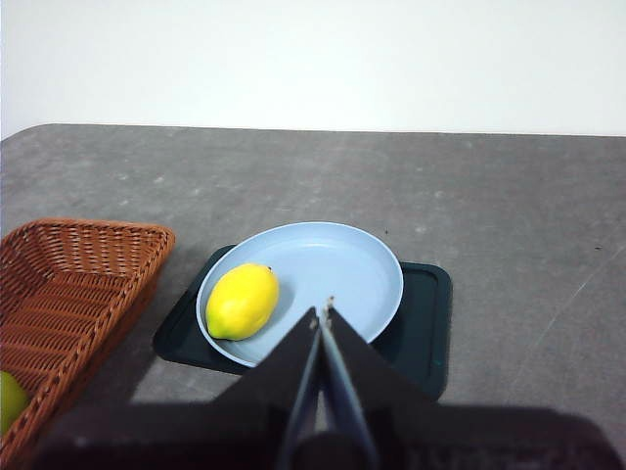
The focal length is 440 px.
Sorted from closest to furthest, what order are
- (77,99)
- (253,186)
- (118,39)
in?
(253,186) < (118,39) < (77,99)

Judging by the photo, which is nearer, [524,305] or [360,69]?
[524,305]

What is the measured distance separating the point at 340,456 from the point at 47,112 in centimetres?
106.8

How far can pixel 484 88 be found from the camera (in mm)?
682

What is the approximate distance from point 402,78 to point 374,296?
42.2 cm

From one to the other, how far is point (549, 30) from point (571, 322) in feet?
1.416

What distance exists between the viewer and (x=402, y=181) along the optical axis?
62.2 centimetres

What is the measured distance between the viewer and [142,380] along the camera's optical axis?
38.7cm

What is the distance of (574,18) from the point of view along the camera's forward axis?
0.599 metres

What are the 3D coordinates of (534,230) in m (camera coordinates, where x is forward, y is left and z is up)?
(0.508, -0.245, 0.003)

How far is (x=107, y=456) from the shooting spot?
0.173 feet

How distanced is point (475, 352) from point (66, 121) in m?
0.929

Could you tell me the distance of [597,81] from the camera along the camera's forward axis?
636 mm

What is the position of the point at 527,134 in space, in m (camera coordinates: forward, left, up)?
(0.706, -0.329, 0.158)

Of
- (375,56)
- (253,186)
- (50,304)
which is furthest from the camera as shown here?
(375,56)

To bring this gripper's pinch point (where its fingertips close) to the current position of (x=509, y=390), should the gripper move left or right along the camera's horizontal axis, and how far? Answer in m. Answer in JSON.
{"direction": "right", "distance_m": 0.148}

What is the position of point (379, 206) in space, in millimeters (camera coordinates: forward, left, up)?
(579, -77, 36)

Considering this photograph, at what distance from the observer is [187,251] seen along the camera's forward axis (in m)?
0.535

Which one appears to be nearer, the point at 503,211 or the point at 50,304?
the point at 50,304

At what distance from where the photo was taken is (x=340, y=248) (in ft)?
1.586

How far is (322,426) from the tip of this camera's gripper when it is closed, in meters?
0.123

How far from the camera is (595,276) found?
441 mm

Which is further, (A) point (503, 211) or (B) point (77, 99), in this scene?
(B) point (77, 99)

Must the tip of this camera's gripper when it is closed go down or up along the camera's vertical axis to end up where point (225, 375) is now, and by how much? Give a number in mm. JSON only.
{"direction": "down", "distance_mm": 94}

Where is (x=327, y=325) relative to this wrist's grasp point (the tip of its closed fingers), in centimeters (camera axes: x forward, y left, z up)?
(-0.9, -0.1, 0.6)

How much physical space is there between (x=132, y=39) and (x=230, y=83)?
190mm

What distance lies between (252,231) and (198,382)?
0.719 feet
